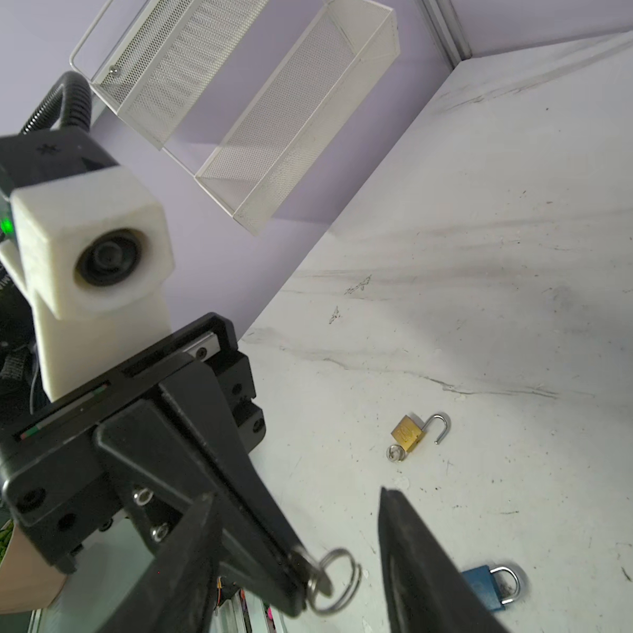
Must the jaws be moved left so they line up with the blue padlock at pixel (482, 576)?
no
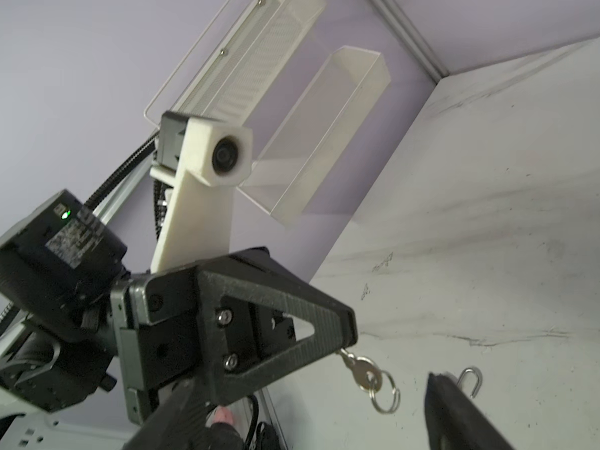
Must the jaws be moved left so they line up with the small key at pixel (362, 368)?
no
